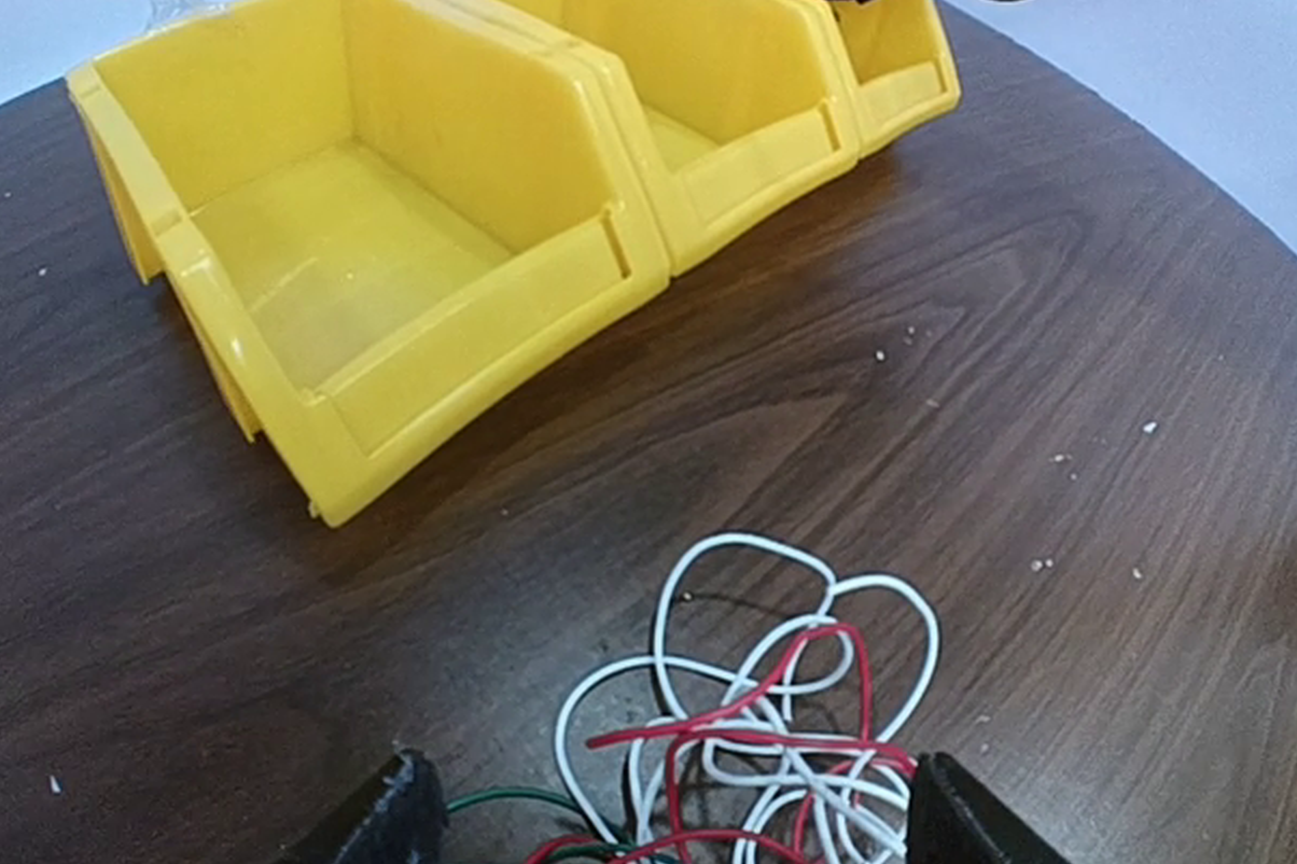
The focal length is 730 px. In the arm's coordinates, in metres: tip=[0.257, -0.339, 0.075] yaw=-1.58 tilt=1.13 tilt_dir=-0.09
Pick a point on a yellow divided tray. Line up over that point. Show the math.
Yellow divided tray: pixel (401, 173)
Spot straight below the gripper: (637, 834)
Gap right in the image ≈ -0.100 m
Gap up in the image ≈ 0.220 m
Image right, in the arm's axes = (cos(yaw), sin(yaw)) = (cos(-1.58), sin(-1.58)) = (-0.009, -1.000)
Image up, in the arm's axes = (-sin(yaw), cos(yaw)) = (1.000, -0.009)
Move = gap right × image right + gap up × image up = -0.100 × (-0.009, -1.000) + 0.220 × (1.000, -0.009) = (0.221, 0.098) m
Goal = tip + move = (0.257, -0.339) + (0.221, 0.098) = (0.478, -0.241) m
Length of the move = √(0.221² + 0.098²) = 0.242 m
Already lined up (within 0.02 m)? 0.242 ≥ 0.02, so no
